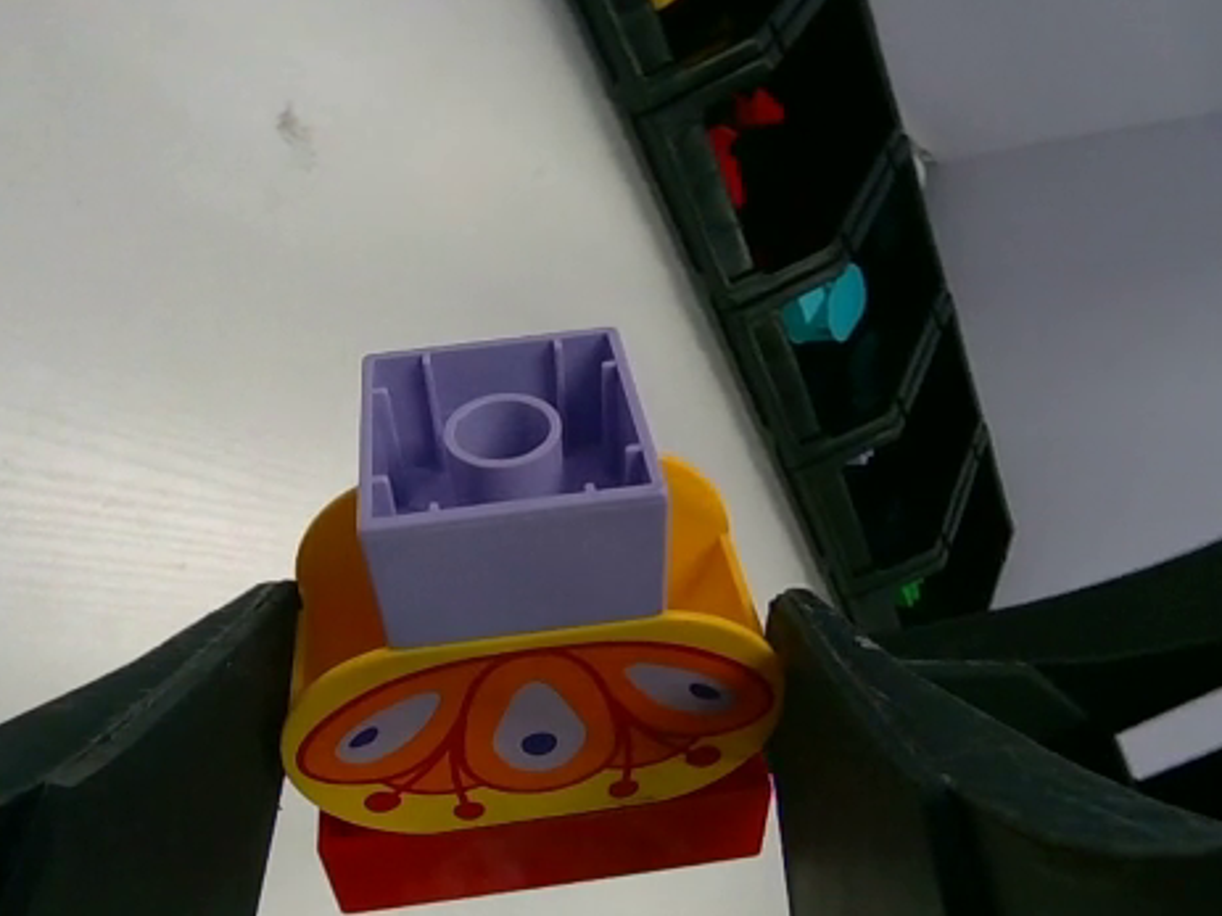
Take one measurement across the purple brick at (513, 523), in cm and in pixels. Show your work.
Real size ~ 3.4 cm
Opposite edges: (492, 341), (526, 629)
Size in the image = sqrt((526 - 492)**2 + (629 - 341)**2) = 290 px
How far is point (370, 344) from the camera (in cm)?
40.8
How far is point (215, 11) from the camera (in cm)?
35.1
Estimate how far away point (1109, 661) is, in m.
0.17
